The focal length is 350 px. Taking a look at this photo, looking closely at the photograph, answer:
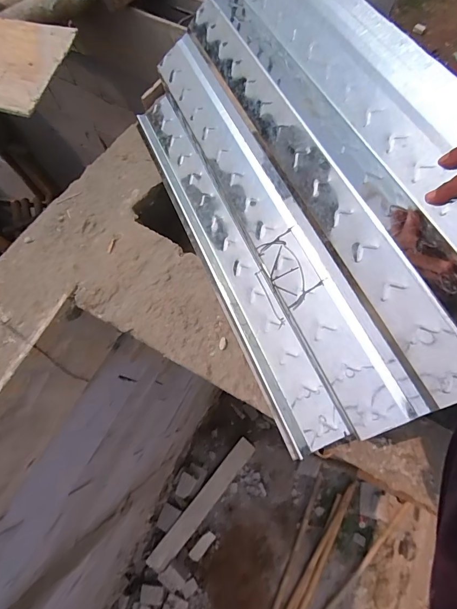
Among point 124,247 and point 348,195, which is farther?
point 124,247

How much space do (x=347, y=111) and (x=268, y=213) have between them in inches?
6.02

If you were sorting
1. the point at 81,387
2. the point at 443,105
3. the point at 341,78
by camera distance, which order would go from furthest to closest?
the point at 81,387
the point at 341,78
the point at 443,105

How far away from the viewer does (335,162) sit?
35.0cm

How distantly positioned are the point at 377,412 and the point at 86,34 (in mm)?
1042

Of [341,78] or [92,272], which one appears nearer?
[341,78]

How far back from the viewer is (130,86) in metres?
1.074

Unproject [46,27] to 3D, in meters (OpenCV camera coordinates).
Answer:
(-0.321, -0.491, 0.541)

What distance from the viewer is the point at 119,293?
0.527 meters

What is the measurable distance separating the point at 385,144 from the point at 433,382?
24.5 centimetres

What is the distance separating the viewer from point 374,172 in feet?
1.134

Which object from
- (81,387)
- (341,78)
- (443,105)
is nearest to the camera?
(443,105)

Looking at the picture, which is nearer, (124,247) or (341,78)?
(341,78)

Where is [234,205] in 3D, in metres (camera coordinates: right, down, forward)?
(0.010, -0.134, 0.441)

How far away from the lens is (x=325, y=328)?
15.01 inches

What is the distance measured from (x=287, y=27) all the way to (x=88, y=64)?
846 mm

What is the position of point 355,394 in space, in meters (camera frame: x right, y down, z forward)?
(0.130, 0.084, 0.369)

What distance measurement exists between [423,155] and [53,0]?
82.0cm

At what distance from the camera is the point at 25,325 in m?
0.517

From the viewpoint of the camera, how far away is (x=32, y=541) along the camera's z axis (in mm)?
964

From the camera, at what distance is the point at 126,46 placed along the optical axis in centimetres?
86.5

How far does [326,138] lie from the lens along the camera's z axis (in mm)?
363

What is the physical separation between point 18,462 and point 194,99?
0.627m
